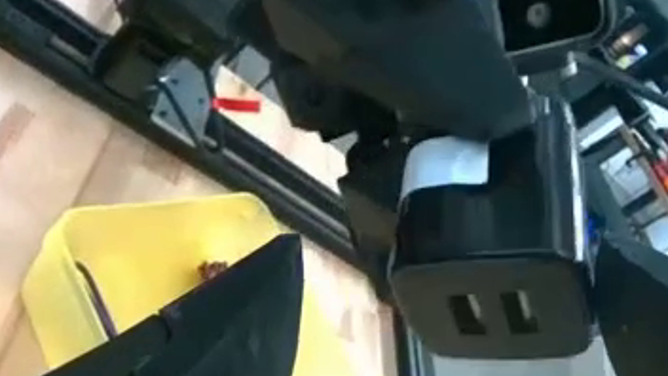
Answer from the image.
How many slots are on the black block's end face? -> Two slots
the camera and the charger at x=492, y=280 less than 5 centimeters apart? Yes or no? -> No.
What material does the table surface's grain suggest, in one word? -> Wood
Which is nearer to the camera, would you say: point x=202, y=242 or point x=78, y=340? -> Point x=78, y=340.
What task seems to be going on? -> A robot gripper seems to be handling a black block with two slots above a wooden table.
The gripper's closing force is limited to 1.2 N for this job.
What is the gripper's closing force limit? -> The gripper's closing force is limited to 1.2 N.
